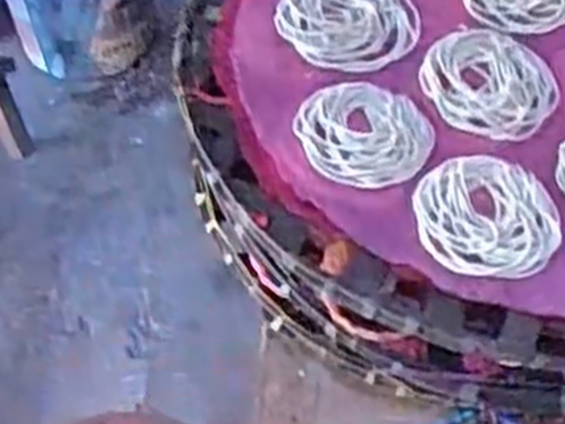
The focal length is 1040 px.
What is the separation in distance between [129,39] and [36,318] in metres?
0.641

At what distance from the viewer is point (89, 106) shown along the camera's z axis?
2.234 meters

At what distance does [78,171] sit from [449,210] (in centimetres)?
153.2

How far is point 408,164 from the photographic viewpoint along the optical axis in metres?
0.543

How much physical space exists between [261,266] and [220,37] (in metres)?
0.148

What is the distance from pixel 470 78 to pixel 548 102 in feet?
0.149

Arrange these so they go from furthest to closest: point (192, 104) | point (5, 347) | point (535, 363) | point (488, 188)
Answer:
1. point (5, 347)
2. point (192, 104)
3. point (488, 188)
4. point (535, 363)

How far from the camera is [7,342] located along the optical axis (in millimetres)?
1880

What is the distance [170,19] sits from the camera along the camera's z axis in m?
2.098

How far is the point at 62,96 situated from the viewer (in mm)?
2257

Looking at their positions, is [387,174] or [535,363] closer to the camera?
[535,363]

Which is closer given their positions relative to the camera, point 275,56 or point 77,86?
point 275,56

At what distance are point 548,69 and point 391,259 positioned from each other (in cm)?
16.3

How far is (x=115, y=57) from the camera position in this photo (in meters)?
2.244

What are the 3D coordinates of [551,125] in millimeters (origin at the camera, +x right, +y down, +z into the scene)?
(147, -47, 565)

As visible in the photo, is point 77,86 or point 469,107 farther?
point 77,86

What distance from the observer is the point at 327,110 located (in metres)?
0.567

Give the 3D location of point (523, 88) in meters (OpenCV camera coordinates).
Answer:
(0.134, -0.069, 0.578)

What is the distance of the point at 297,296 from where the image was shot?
537 mm

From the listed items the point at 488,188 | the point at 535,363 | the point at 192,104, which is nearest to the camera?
the point at 535,363

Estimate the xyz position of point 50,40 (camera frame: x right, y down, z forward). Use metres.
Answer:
(-0.498, -0.369, 2.283)

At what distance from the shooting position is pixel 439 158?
0.546m

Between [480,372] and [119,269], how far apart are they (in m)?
1.462
